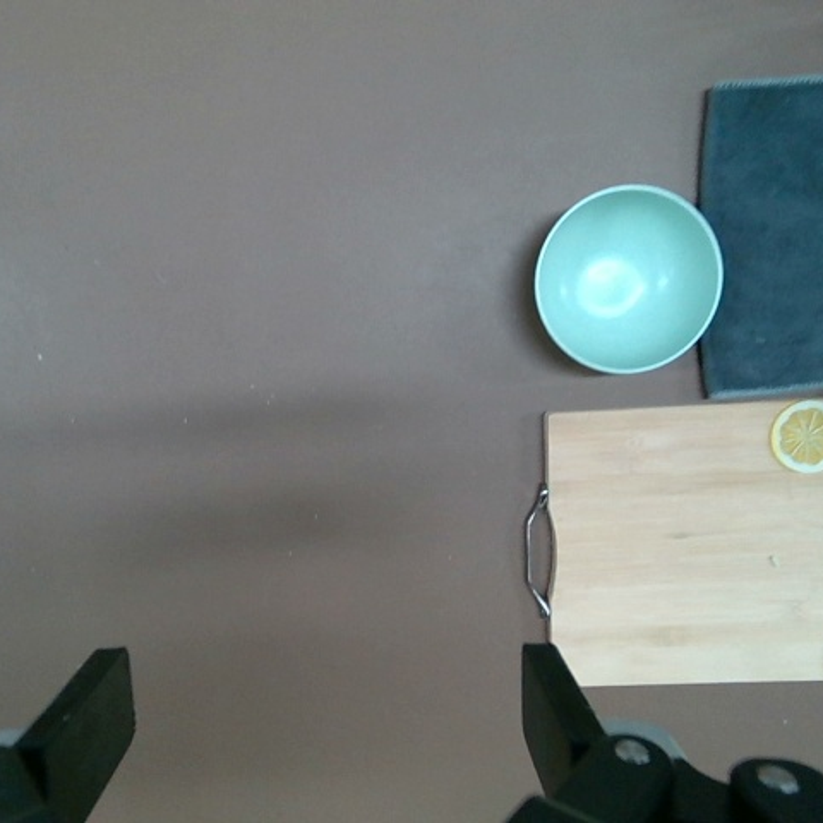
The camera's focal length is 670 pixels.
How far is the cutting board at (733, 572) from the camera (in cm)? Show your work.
True size ~ 23.6 cm
Edge pixels: (730, 404), (735, 682)
Size in the image = sqrt((735 - 730)**2 + (682 - 404)**2) = 278 px
Depth = focal length * true size / size in the image = 670 * 23.6 / 278 = 56.9 cm
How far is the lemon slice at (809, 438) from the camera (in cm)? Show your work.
True size ~ 5.8 cm
Edge pixels: (809, 400), (809, 472)
Size in the image = 472 - 400 = 72 px
Depth = focal length * true size / size in the image = 670 * 5.8 / 72 = 54.0 cm
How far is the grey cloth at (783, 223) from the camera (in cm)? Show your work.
True size ~ 23.8 cm
Edge pixels: (776, 392), (789, 79)
Size in the image = sqrt((789 - 776)**2 + (392 - 79)**2) = 313 px
Depth = focal length * true size / size in the image = 670 * 23.8 / 313 = 50.9 cm
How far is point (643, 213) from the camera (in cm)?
48.9
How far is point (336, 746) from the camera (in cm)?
59.2
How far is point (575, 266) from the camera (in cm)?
51.2
